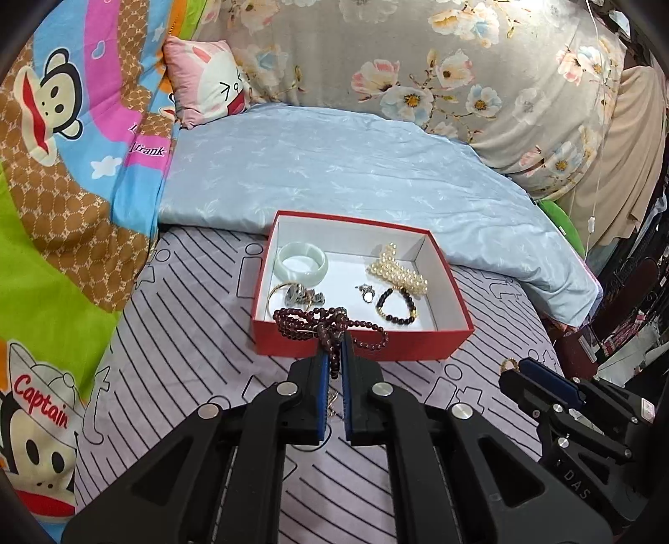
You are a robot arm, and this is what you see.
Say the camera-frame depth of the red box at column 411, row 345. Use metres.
0.250 m

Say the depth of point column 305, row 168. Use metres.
0.508 m

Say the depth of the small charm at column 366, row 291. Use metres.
0.342 m

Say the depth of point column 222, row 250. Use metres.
0.348 m

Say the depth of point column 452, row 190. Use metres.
0.609 m

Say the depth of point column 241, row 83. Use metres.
0.745 m

